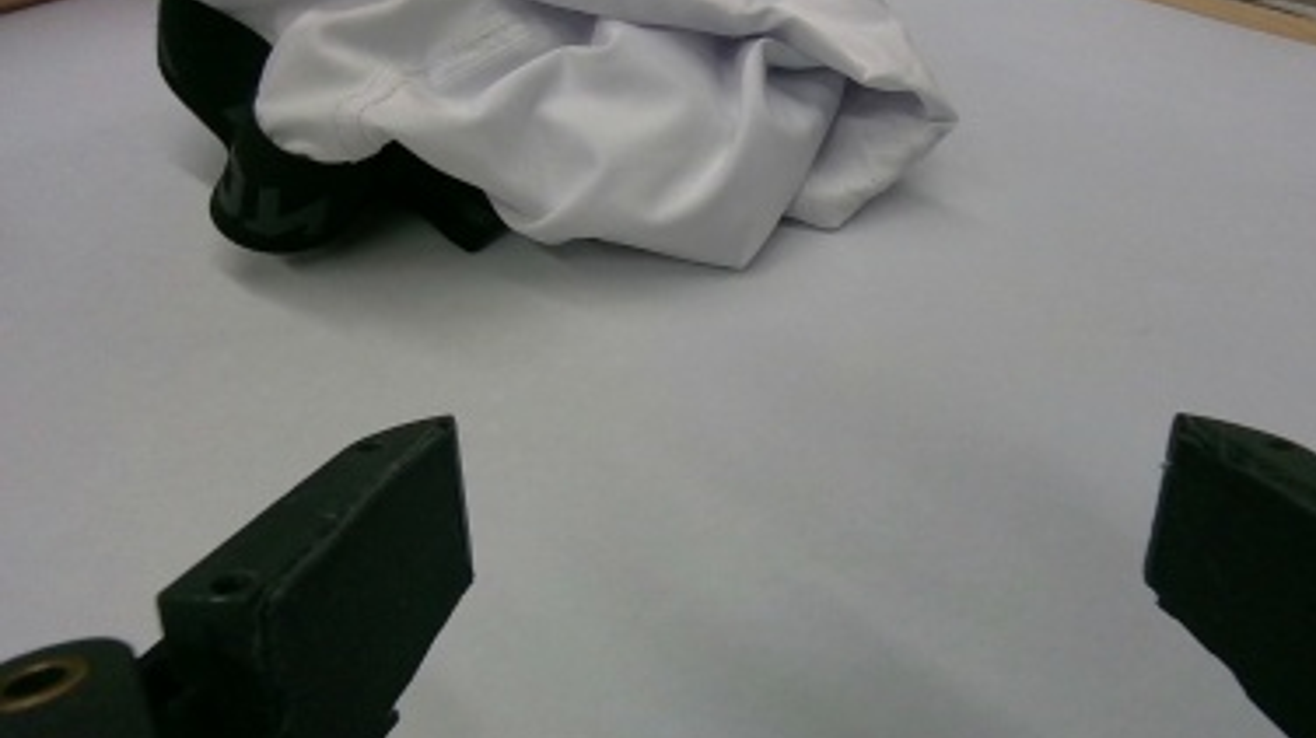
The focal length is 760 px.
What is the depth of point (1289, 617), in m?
0.073
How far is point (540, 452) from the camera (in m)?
0.161
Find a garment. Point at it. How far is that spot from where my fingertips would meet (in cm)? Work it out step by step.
Where the fingertips would meet: pixel (800, 439), depth ≈ 11.2 cm
Garment: pixel (635, 120), depth ≈ 18.7 cm
Forward = object depth − fingertip depth = 18.7 − 11.2 = 7.5 cm
Right of the fingertips ≈ -3.5 cm
Down from the fingertips ≈ -7.4 cm
Total distance = √(forward² + right² + down²) = √(7.5² + (-3.5)² + (-7.4)²) = 11.1 cm
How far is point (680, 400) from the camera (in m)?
0.172
